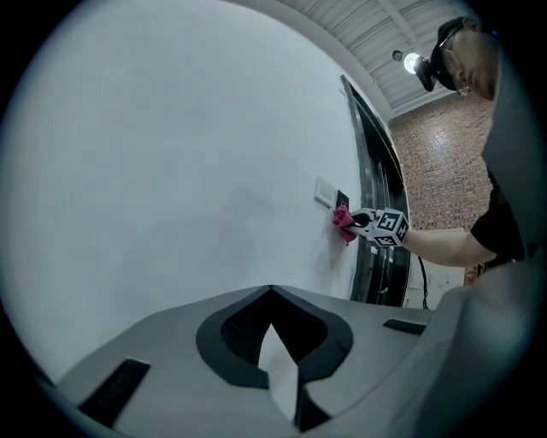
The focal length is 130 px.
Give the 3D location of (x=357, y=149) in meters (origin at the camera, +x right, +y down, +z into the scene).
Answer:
(0.502, -0.389, 0.642)

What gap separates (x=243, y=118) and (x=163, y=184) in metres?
0.255

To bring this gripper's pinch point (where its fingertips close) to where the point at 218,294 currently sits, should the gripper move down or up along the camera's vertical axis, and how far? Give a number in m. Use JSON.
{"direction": "down", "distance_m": 0.104}

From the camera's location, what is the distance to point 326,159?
17.79 inches

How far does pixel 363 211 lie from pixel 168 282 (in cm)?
53.3

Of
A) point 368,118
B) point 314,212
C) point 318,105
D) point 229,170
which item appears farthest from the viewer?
point 368,118

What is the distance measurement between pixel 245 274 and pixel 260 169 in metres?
0.240

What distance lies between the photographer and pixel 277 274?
28.8 centimetres

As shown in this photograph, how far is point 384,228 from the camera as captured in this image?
10.32 inches

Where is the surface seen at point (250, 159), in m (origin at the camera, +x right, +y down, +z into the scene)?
(-0.054, -0.131, 0.292)

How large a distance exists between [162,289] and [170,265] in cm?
4.9

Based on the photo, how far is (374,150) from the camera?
1271mm

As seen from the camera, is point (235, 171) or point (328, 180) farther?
point (328, 180)

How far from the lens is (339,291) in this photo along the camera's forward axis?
1.301ft

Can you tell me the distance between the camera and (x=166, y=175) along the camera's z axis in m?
0.198

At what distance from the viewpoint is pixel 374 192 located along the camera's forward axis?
1215 millimetres

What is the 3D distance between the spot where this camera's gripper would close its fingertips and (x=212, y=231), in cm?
17.6

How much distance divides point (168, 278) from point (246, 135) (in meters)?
0.355

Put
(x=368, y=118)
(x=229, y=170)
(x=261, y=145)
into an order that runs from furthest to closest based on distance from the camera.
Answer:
(x=368, y=118) > (x=261, y=145) > (x=229, y=170)

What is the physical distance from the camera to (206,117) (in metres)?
0.244

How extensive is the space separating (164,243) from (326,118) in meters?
0.763

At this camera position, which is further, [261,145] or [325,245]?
[325,245]

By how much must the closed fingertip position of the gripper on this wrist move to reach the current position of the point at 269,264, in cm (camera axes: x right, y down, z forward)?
(-1.6, 6.1, 17.1)

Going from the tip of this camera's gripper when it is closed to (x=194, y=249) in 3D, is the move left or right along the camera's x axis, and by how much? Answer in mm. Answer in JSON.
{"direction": "left", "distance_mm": 153}

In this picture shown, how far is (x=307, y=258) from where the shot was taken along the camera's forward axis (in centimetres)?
33.8

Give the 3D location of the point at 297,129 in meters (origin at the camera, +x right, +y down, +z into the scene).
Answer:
(0.084, -0.293, 0.395)

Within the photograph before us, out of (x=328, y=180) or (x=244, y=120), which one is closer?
(x=244, y=120)
